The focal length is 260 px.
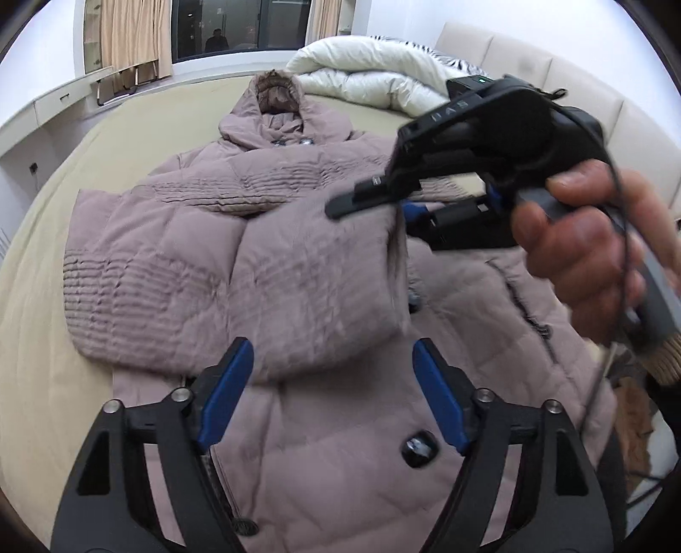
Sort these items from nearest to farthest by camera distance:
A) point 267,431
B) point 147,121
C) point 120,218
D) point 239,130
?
1. point 267,431
2. point 120,218
3. point 239,130
4. point 147,121

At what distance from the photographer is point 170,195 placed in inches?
10.93

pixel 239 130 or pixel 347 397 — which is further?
pixel 239 130

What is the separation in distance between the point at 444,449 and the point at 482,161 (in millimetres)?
182

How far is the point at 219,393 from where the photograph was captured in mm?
79

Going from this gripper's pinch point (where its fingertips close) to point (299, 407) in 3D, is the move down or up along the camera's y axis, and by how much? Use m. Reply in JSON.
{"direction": "down", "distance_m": 0.049}

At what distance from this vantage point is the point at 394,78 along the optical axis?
0.67 meters

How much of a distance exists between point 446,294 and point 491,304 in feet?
0.17

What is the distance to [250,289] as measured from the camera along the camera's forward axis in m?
0.21

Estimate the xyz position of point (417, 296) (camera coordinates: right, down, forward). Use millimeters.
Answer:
(75, 16, 230)

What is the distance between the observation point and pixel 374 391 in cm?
16.8

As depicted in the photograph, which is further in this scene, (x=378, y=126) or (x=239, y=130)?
(x=378, y=126)

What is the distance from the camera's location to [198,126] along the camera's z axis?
55.1cm

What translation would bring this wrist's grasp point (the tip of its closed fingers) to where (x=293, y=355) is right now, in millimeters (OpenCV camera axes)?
(-28, 16, 38)

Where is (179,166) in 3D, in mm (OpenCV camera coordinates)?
(-257, -187, 348)

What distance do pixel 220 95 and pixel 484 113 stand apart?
1183mm

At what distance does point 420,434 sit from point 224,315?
0.18 meters

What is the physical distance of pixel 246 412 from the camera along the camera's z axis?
148 millimetres

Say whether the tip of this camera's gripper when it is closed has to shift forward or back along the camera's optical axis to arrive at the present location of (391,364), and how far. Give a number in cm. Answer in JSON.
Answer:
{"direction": "forward", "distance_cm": 5.4}

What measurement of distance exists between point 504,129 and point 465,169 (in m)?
0.03

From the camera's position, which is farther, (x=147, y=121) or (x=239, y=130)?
(x=147, y=121)

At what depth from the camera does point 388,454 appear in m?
0.14

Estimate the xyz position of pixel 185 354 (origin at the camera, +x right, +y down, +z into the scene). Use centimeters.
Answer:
(-11.3, 5.7, 17.0)

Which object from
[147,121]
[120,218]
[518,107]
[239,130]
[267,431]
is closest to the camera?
[518,107]

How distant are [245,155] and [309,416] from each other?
0.34 m

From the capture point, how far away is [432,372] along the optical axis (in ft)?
0.30

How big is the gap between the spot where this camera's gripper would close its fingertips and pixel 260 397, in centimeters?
7.1
